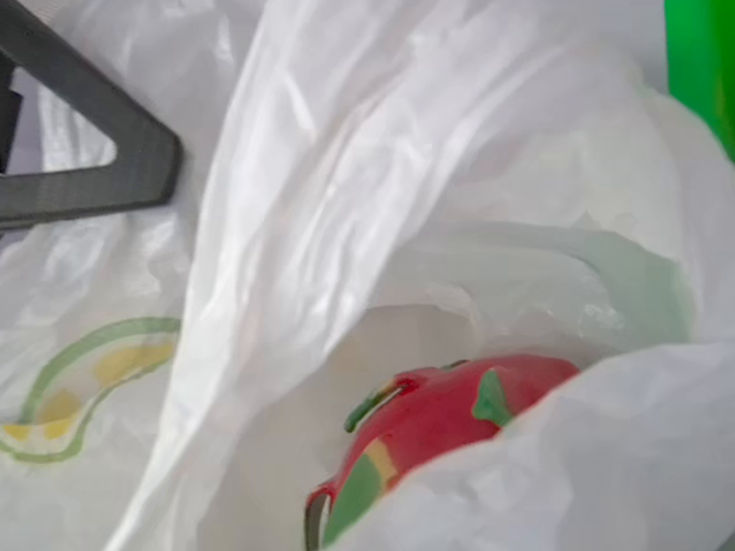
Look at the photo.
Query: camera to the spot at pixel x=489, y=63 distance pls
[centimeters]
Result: 11.0 centimeters.
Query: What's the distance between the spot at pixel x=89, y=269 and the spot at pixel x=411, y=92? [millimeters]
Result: 90 millimeters.
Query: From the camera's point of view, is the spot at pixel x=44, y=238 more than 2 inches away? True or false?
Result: True.
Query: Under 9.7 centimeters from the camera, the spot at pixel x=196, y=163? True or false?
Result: False.
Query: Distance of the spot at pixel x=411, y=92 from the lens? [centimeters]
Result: 10.8 centimeters.
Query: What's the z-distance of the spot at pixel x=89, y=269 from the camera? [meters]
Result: 0.150 meters.
